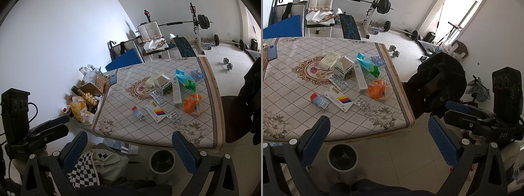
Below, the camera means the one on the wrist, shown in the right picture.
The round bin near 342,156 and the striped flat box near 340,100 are 673 mm apart.
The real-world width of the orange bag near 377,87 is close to 101 mm.
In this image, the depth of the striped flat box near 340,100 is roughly 557 mm.
